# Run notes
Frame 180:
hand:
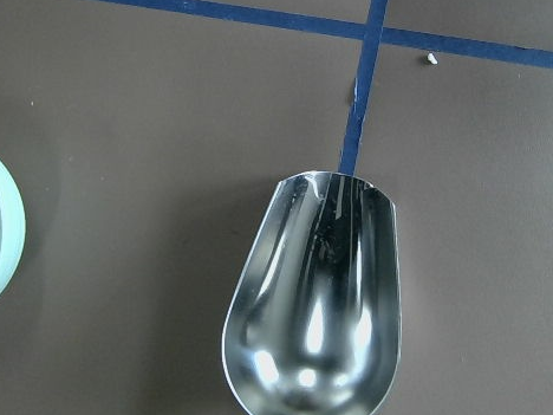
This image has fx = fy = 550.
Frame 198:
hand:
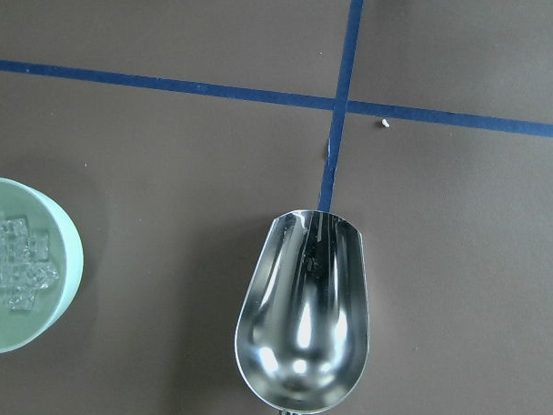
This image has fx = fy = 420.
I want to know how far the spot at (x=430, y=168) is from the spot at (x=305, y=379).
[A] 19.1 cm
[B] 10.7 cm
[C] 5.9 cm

[A]

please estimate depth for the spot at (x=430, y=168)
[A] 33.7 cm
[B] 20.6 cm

[A]

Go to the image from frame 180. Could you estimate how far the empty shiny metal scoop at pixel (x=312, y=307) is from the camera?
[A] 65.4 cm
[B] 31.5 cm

[B]

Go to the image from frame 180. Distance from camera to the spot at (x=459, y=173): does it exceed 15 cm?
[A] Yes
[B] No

[A]

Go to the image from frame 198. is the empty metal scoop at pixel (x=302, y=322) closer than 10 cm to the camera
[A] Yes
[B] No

[B]

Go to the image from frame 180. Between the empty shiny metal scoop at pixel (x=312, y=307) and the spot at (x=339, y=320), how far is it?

1.7 cm

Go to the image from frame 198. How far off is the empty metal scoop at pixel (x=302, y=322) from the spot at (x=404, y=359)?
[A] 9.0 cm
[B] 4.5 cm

[A]

